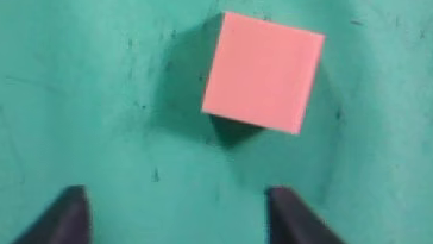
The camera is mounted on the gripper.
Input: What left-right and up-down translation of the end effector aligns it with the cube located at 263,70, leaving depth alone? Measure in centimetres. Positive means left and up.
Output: -2.7, +0.1
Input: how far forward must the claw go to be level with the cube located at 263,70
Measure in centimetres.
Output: 5.4
